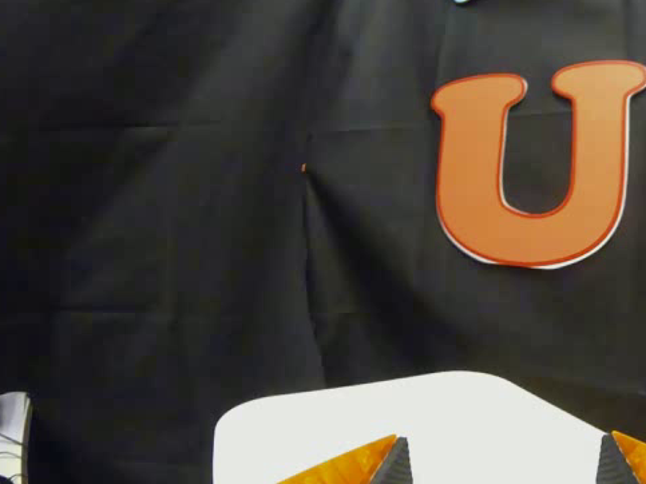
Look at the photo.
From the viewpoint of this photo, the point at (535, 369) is 46.4 centimeters away.
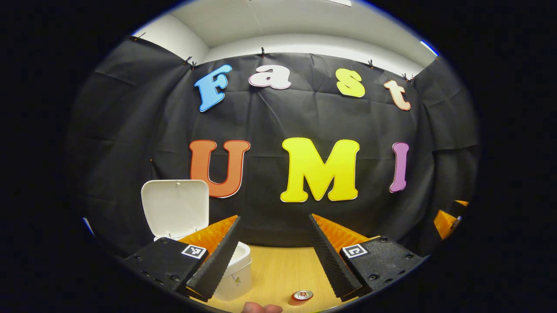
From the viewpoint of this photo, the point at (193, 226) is 29.7 centimeters away.
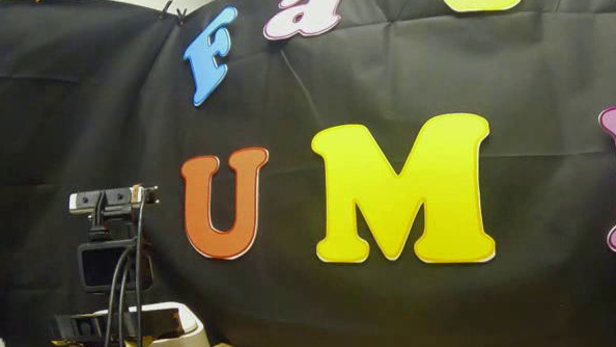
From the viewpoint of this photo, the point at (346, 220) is 67.1 centimeters away.
